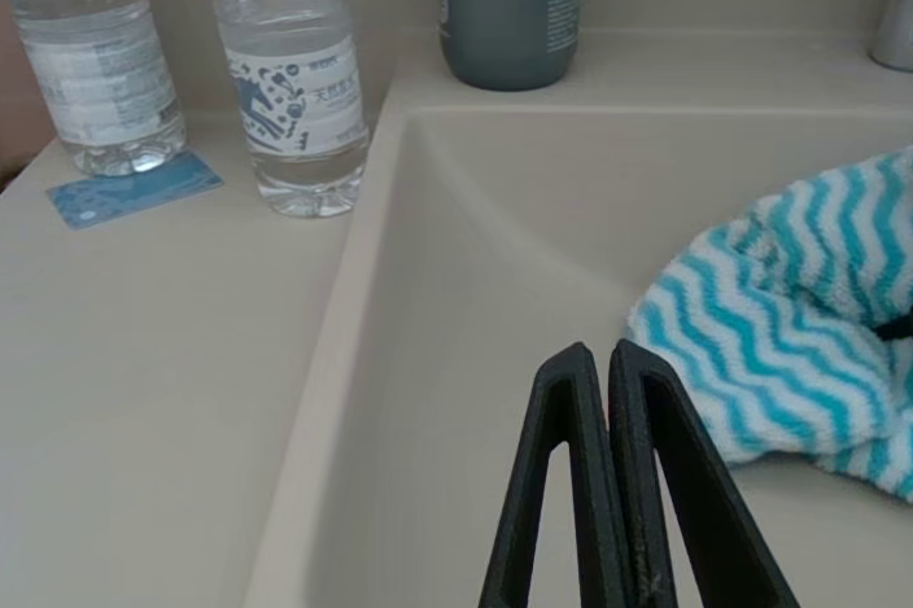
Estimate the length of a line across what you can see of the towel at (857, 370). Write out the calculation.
Actual size ~ 14.2 cm
Edge pixels: (817, 174), (883, 491)
Size in pixels = sqrt((883 - 817)**2 + (491 - 174)**2) = 324 px
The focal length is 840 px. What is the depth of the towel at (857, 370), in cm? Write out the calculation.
Distance = focal length * actual size / size in pixels = 840 * 14.2 / 324 = 36.8 cm
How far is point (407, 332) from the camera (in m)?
0.332
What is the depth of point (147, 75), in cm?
46.0
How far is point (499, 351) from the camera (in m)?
0.414
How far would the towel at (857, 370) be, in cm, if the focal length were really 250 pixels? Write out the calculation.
Distance = focal length * actual size / size in pixels = 250 * 14.2 / 324 = 11.0 cm
